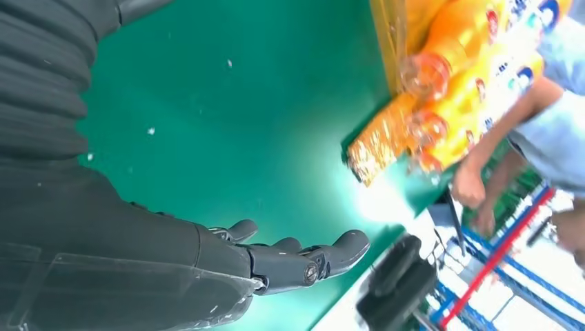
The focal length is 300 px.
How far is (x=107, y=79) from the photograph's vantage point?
0.208 metres

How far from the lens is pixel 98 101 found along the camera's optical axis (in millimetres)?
211

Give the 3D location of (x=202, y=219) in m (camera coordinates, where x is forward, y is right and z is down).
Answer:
(0.329, -0.099, 0.056)

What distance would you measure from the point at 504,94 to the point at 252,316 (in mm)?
584

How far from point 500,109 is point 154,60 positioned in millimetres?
555

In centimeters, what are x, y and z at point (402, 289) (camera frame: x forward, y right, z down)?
(84.5, 31.7, 34.4)

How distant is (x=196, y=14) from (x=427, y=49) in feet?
0.921

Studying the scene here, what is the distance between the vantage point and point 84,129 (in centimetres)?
21.5

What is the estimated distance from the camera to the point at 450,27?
0.357 metres

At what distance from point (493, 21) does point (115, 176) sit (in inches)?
17.62

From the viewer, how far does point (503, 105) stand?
516 millimetres

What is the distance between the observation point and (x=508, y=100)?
517 millimetres

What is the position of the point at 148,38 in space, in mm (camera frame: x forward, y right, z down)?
(211, -102, -93)

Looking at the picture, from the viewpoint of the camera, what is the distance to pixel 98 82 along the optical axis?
8.12 inches

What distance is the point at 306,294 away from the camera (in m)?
0.613

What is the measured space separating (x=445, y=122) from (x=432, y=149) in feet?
0.335

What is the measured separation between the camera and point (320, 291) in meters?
0.652
